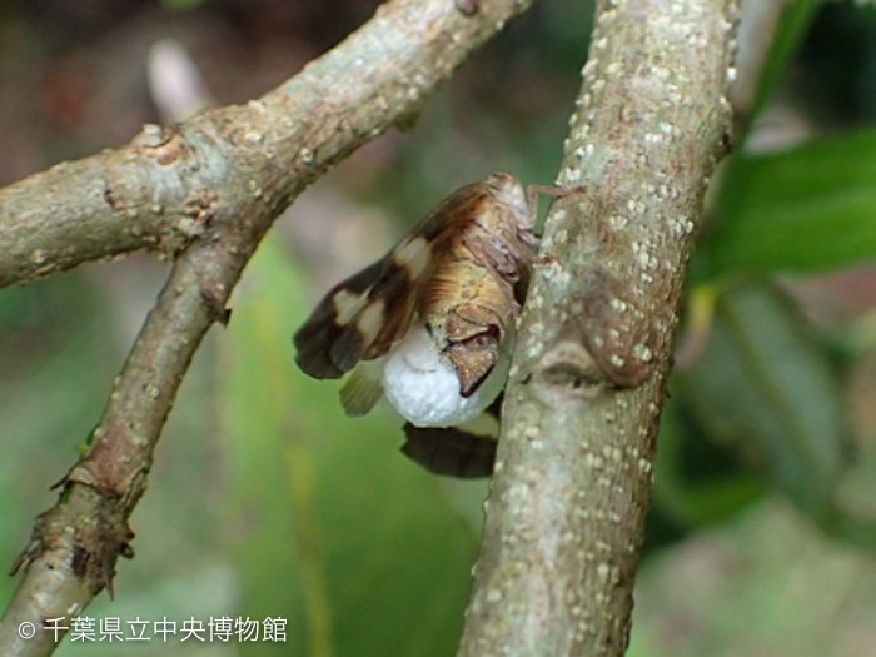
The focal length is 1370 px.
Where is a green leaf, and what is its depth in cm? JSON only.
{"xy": [772, 396], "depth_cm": 6.6}
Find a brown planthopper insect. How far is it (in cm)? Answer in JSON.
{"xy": [433, 312], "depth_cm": 4.4}
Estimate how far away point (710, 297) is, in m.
0.069
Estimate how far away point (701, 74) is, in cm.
4.2
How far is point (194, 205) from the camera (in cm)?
4.2
